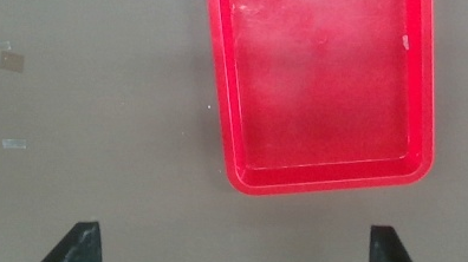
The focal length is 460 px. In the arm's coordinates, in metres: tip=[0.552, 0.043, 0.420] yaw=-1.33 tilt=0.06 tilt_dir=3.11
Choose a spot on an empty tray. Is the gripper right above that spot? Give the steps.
Empty tray: pixel (327, 54)
Going straight down, the gripper lands at: (263, 58)
Offset right in the picture ≈ 0.082 m
Offset up in the picture ≈ 0.003 m
Picture right, in the arm's axes = (cos(yaw), sin(yaw)) = (cos(-1.33), sin(-1.33)) = (0.238, -0.971)
Picture up, in the arm's axes = (-sin(yaw), cos(yaw)) = (0.971, 0.238)
Move = offset right × picture right + offset up × picture up = 0.082 × (0.238, -0.971) + 0.003 × (0.971, 0.238) = (0.022, -0.079) m
Goal = tip + move = (0.552, 0.043) + (0.022, -0.079) = (0.574, -0.036) m
Length of the move = √(0.022² + (-0.079)²) = 0.082 m
Lined up (within 0.02 m)? 0.082 ≥ 0.02, so no
